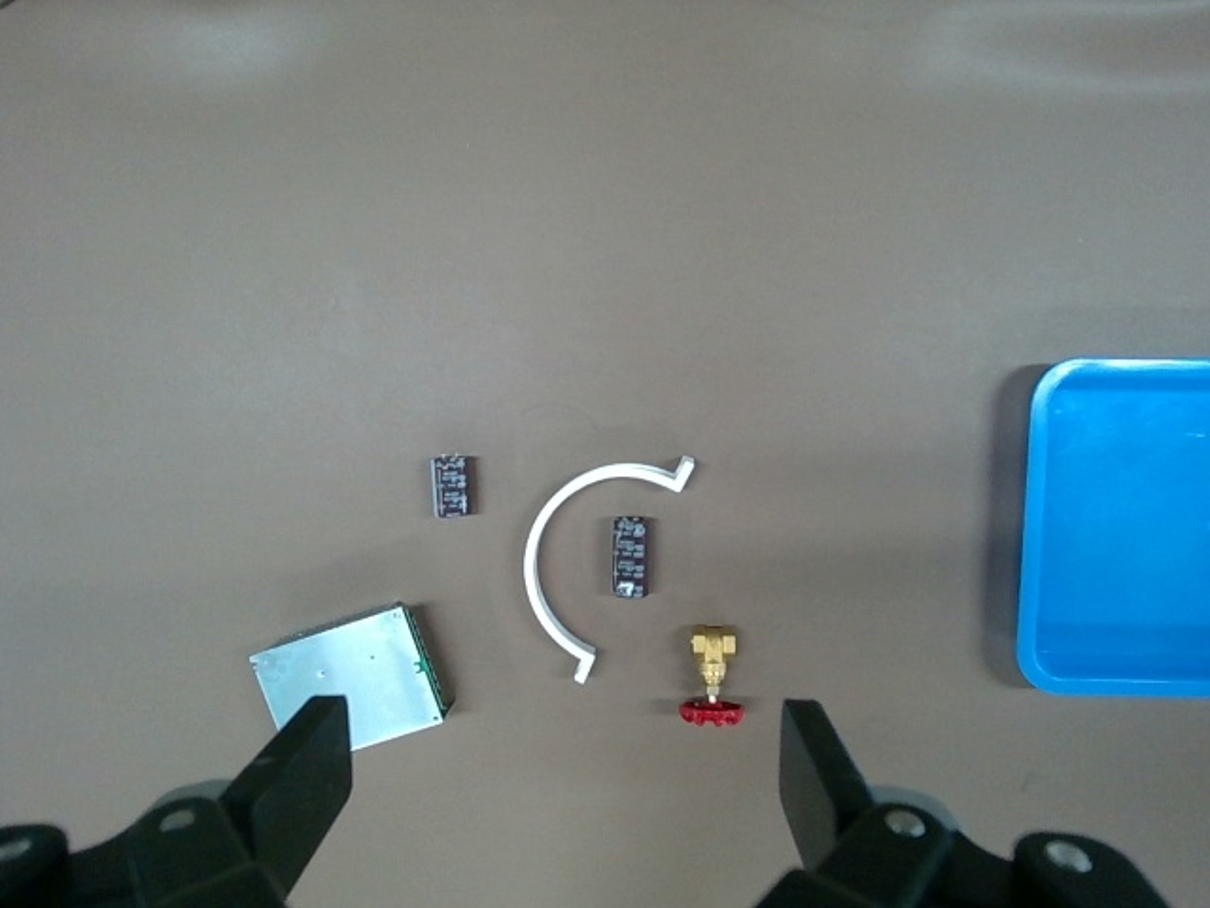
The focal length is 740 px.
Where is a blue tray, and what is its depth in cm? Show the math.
Pixel: (1116, 558)
Edges: (1113, 360), (1113, 693)
Apparent span = 693 - 360 = 333 px
Physical span ≈ 26.0 cm
Distance from the camera = focal length × physical span / apparent span = 740 × 26.0 / 333 = 57.8 cm
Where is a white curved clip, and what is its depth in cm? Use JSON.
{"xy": [674, 481], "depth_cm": 57.1}
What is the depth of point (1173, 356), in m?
0.580
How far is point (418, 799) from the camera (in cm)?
61.9
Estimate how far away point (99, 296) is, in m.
0.590
